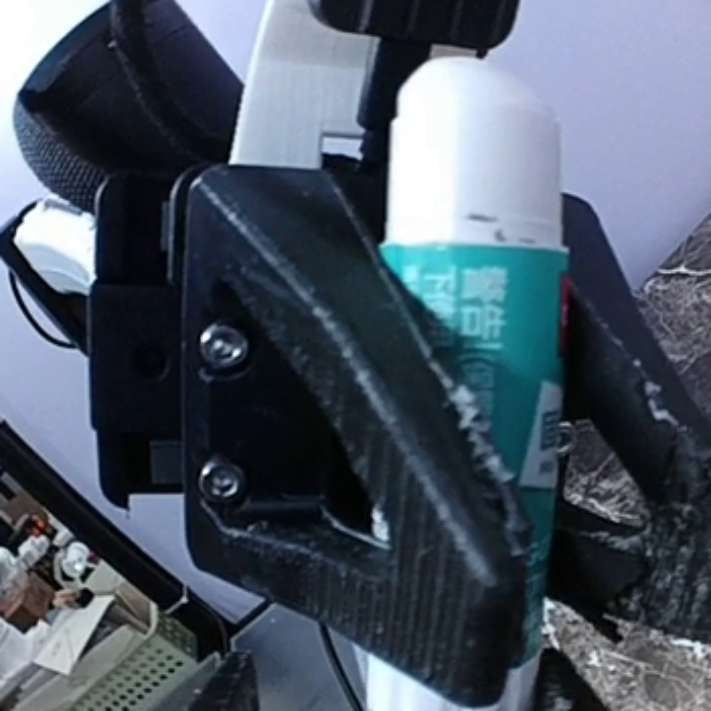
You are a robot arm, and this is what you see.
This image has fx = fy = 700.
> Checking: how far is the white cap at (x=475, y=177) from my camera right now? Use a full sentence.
The depth of the white cap at (x=475, y=177) is 2.9 inches.
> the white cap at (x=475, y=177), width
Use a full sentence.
The white cap at (x=475, y=177) is approximately 0.8 inches in width.
